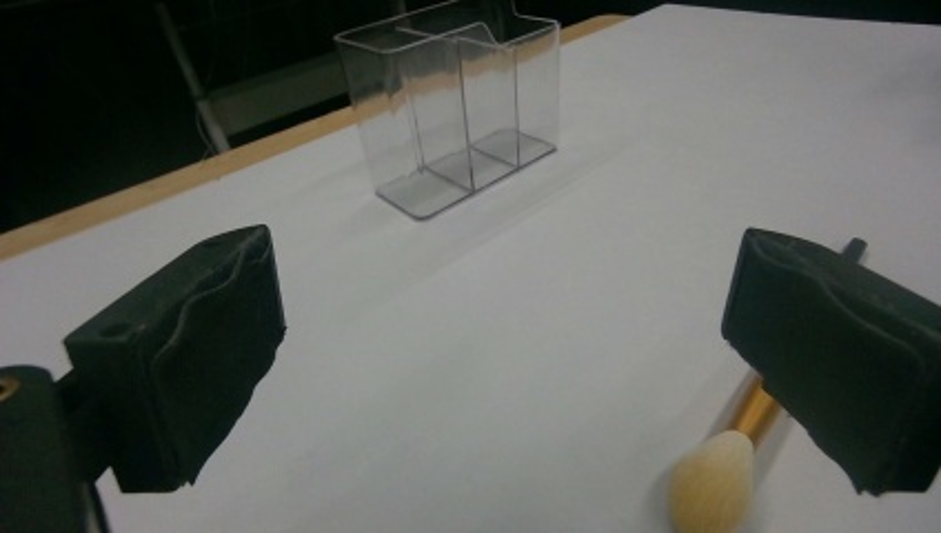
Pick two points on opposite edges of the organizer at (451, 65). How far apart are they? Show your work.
True span ~ 13.3 cm
Edges: (361, 131), (557, 76)
Span in pixels = sqrt((557 - 361)**2 + (131 - 76)**2) = 204 px
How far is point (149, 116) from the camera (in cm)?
158.2
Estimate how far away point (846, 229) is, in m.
0.255
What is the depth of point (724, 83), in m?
0.434
